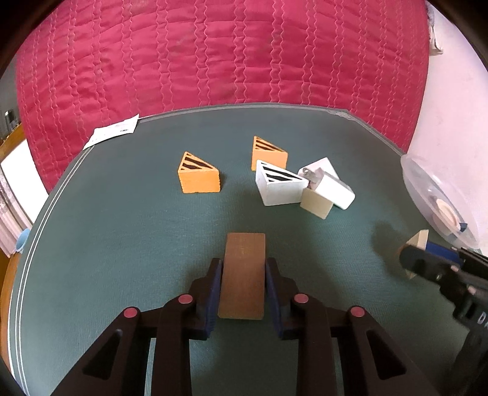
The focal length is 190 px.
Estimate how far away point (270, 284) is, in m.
0.10
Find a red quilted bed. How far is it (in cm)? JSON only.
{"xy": [213, 55], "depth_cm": 35.0}
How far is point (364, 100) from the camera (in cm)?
48.0
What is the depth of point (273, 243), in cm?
15.8
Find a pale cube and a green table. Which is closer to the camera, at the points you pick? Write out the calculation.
Pale cube: at (316, 203), depth ~ 17.4 cm
Green table: at (122, 244), depth ~ 15.0 cm
Comparison: 15.0 < 17.4
Closer to the camera: green table
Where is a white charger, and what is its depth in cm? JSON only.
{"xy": [331, 189], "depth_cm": 16.8}
